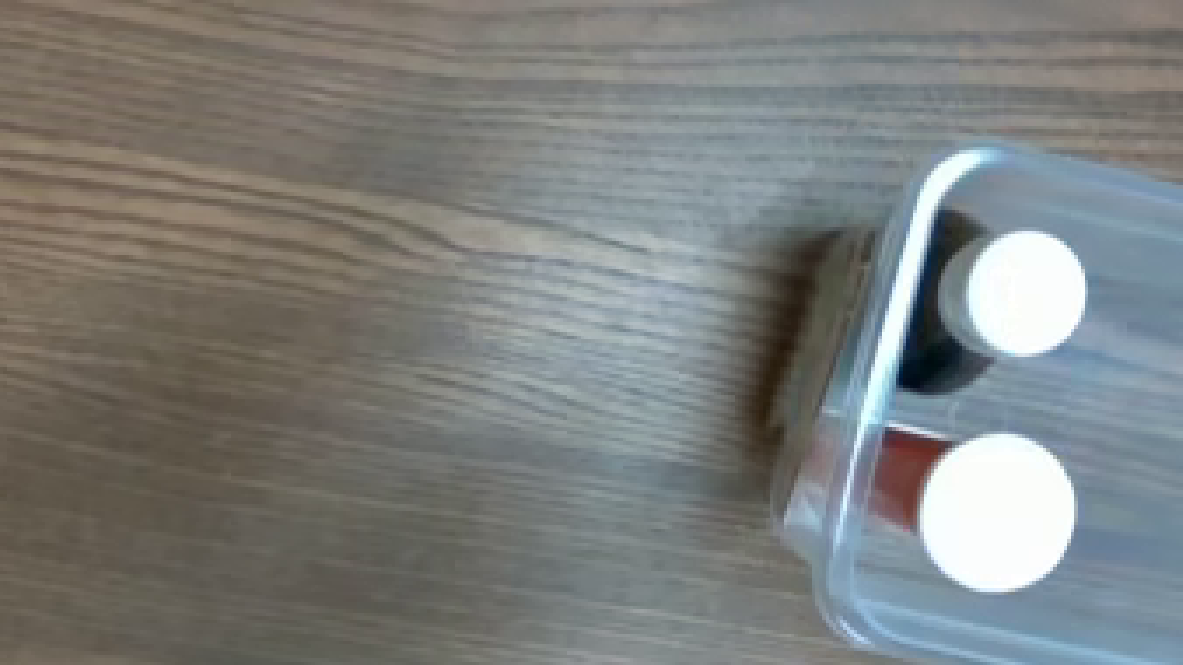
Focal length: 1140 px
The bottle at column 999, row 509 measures 33 mm across.
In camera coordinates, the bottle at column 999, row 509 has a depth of 246 mm.
